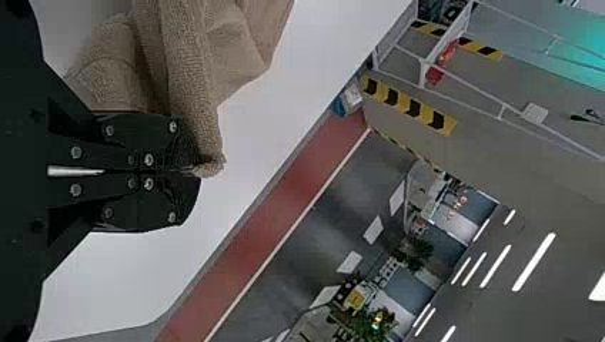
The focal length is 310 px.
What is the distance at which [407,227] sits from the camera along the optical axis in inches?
523.57

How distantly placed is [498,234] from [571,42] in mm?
9018

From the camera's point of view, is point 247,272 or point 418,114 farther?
point 247,272

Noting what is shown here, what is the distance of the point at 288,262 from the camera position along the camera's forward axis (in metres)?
3.713

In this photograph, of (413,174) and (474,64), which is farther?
(413,174)

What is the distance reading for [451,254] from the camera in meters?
13.220

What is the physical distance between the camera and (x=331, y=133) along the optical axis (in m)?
2.622

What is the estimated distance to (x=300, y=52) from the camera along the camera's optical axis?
464mm

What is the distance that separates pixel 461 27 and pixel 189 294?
2.695 m

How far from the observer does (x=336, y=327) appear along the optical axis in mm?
8633

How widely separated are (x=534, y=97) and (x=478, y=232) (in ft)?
39.302

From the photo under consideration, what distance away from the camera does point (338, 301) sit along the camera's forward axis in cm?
839.6

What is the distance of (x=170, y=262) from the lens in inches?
19.20

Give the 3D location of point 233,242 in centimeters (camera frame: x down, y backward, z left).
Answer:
(55.5, -234.1, 55.9)

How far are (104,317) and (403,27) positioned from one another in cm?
256.4

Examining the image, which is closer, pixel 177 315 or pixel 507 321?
pixel 177 315

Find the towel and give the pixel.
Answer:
(191, 77)

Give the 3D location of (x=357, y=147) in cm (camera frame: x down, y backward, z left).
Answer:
(-23.8, -331.2, -53.6)
